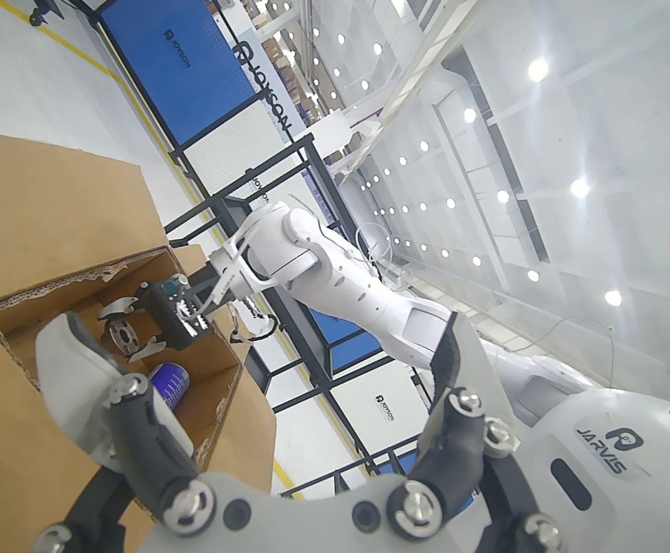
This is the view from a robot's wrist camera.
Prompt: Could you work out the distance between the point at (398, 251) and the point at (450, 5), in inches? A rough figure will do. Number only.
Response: 164

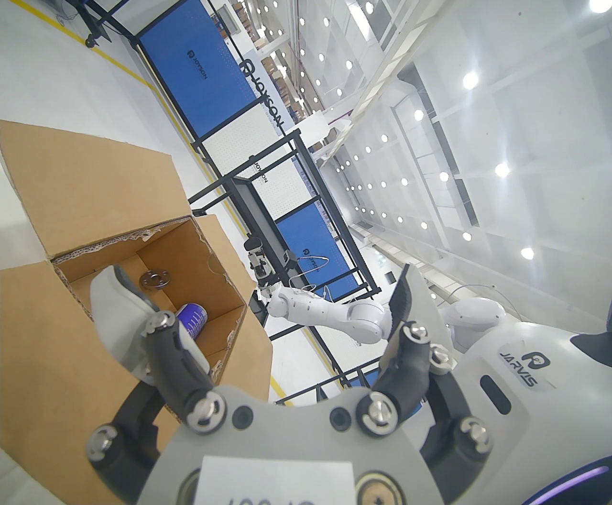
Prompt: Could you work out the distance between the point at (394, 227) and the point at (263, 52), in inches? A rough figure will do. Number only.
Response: 218

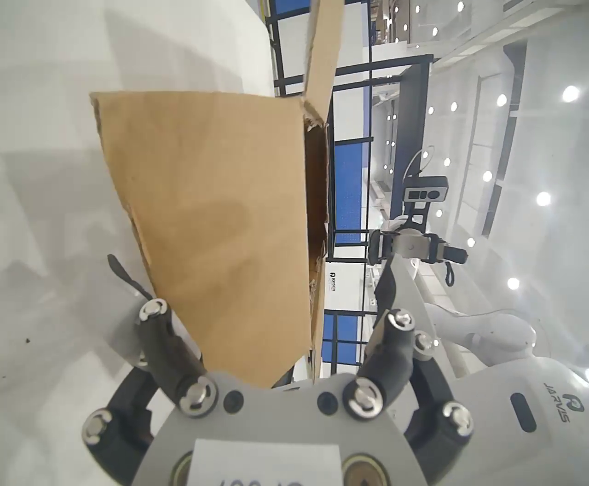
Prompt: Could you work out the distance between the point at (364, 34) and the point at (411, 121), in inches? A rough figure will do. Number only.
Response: 86

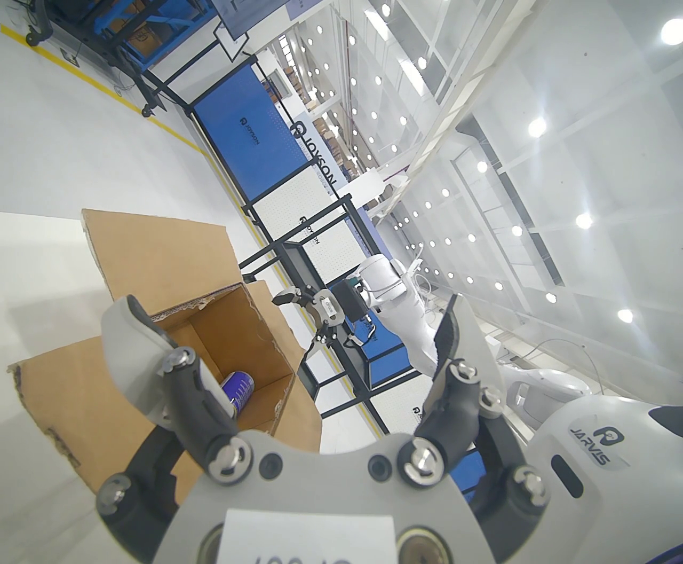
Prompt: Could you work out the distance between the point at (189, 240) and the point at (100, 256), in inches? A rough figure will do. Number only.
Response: 6

